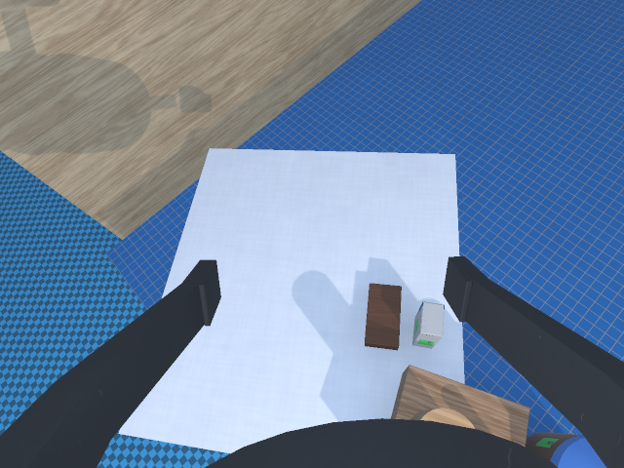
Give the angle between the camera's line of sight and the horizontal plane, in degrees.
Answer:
62
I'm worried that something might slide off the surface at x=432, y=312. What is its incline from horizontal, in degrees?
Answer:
0
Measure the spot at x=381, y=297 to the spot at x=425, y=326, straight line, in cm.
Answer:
7.0
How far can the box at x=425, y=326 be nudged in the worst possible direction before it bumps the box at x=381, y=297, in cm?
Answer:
1.5
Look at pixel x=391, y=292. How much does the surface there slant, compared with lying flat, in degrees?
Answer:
0
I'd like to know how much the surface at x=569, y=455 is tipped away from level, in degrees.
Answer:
54
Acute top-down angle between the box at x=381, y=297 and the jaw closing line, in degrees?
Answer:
81
